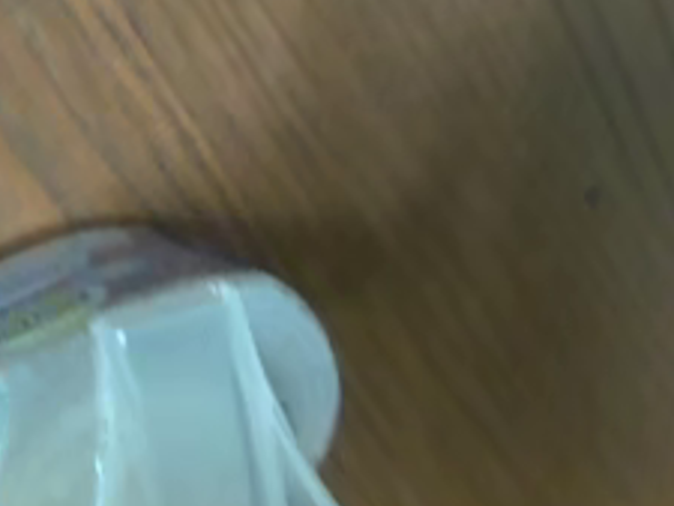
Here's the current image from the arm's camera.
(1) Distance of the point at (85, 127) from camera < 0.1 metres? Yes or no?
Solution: No
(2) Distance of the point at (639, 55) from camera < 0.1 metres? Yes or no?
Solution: No
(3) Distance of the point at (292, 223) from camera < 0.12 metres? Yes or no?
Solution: No
